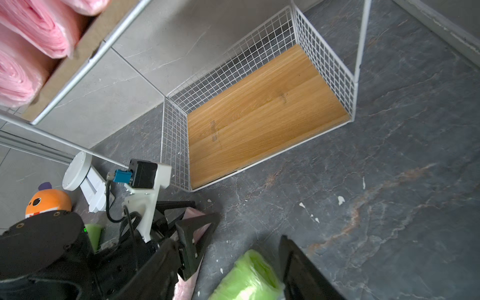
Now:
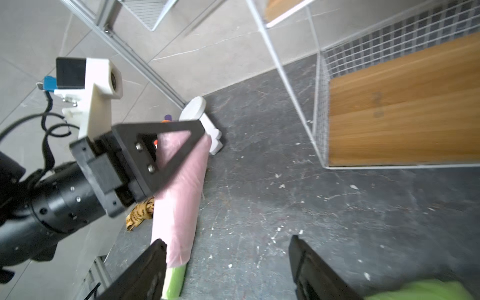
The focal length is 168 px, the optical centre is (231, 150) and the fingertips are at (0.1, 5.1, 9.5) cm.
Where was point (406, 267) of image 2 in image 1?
[239, 250]
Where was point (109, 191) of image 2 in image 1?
out of view
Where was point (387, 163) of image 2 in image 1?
[223, 175]
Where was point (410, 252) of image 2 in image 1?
[239, 237]
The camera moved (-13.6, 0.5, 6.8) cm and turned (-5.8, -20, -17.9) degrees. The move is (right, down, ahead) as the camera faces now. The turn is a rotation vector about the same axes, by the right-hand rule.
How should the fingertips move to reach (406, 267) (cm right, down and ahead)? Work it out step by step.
In image 1: (239, 250)
Lens distortion: small
Without the rotation = (239, 250) rotated by (5.8, 20, 17.9) degrees = (268, 239)
Disparity in x = 268 - 406 = -138 px
Pixels from centre = 268 - 231 = 37 px
Depth = (focal length * move right - pixels from centre * move ahead) / disparity = (168 * (-13.6) - 37 * 6.8) / (-138) = (-2284.8 - 251.6) / (-138) = -2536.4 / (-138) = 18.4 cm
Right of the camera ≈ 19.3 cm
Down from the camera ≈ 12.0 cm
Offset = (right, down, depth) - fingertips = (19.3, 12.0, 18.4) - (0.1, 5.1, 9.5) = (19.2, 6.9, 8.9) cm
Between the fingers? no
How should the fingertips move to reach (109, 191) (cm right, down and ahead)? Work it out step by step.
In image 1: out of view, so can't triangulate
Estimated depth ≈ 12.5 cm
Right of the camera ≈ -9.1 cm
Down from the camera ≈ 2.9 cm
Offset = (right, down, depth) - fingertips = (-9.1, 2.9, 12.5) - (0.1, 5.1, 9.5) = (-9.2, -2.2, 3.0) cm
Between the fingers? no
